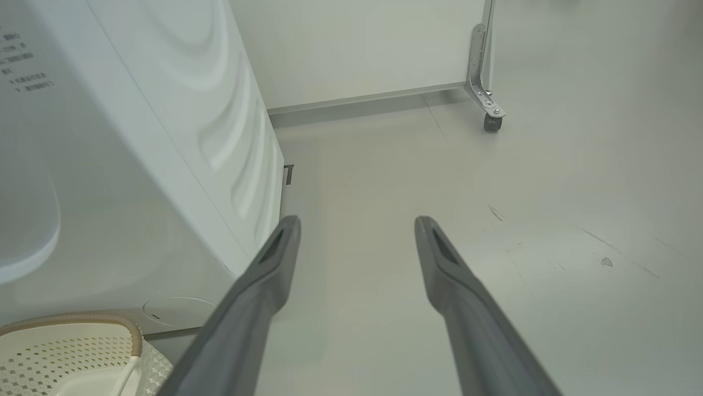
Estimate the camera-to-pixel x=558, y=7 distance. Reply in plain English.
The depth of pixel x=558, y=7 is 168.8 cm.

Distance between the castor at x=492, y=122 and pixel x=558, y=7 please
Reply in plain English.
A string stretched from the castor at x=492, y=122 to pixel x=558, y=7 would measure 142.6 cm.

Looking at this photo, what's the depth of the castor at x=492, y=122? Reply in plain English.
The camera sees the castor at x=492, y=122 at a depth of 84.3 cm.

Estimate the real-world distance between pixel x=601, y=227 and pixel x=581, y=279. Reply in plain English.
The 3D distance between pixel x=601, y=227 and pixel x=581, y=279 comes to 15.1 cm.

